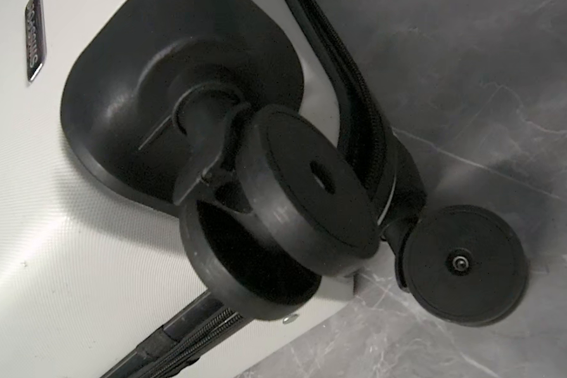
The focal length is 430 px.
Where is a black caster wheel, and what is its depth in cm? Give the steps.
Pixel: (461, 263)
Opposite edges: (439, 316), (492, 211)
Span in the image = √((492 - 439)² + (316 - 211)²) = 118 px
Real span ≈ 6.1 cm
Distance from the camera = focal length · real span / span in the image = 430 · 6.1 / 118 = 22.2 cm
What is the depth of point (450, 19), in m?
0.292
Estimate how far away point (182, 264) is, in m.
0.195
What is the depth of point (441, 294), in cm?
22.4
